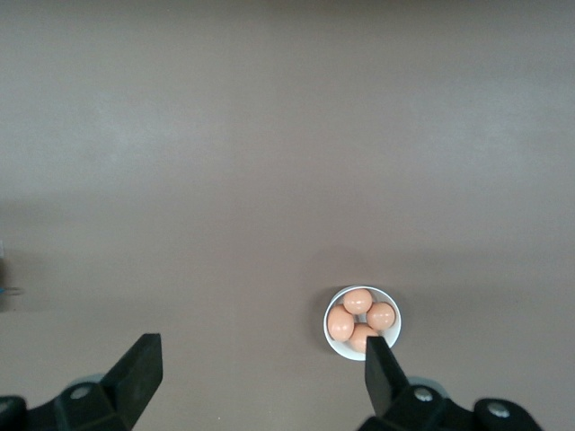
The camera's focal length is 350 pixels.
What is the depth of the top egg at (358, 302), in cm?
54.3
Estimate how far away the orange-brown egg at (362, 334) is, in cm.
53.8
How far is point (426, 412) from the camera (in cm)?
9.6
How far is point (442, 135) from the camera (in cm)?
54.6
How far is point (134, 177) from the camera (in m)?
0.552
